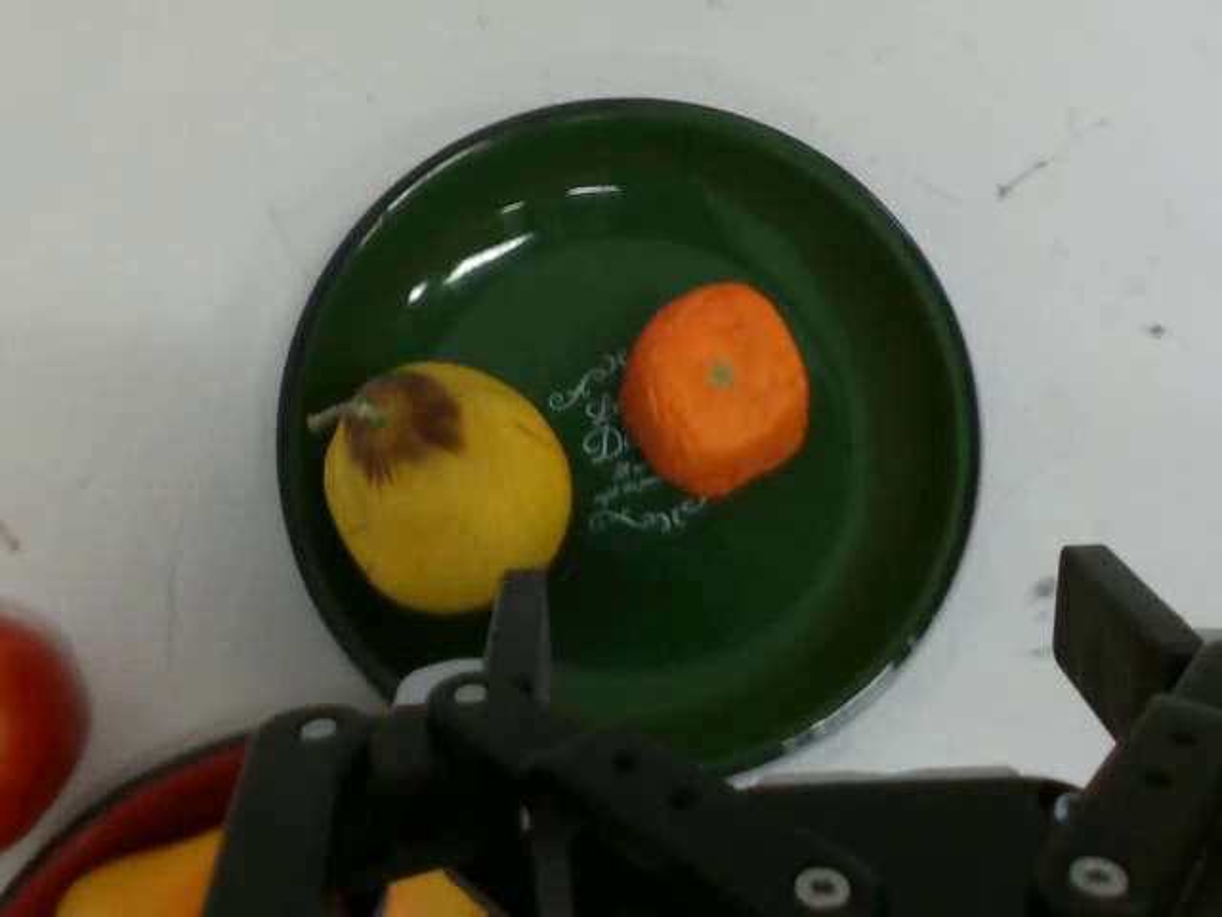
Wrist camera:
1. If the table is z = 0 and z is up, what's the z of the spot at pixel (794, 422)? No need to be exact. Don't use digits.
Four centimetres
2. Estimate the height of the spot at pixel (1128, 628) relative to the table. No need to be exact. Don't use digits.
Twenty-three centimetres
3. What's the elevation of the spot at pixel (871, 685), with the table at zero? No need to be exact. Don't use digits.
Three centimetres
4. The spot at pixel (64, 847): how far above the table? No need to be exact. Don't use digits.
Four centimetres
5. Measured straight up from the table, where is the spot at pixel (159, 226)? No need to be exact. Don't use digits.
Zero centimetres
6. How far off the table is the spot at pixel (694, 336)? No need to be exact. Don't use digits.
Five centimetres
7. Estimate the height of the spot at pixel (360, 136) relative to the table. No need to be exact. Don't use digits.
Zero centimetres
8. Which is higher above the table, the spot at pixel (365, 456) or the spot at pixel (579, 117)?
The spot at pixel (365, 456)
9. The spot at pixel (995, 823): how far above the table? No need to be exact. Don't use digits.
Twenty-seven centimetres
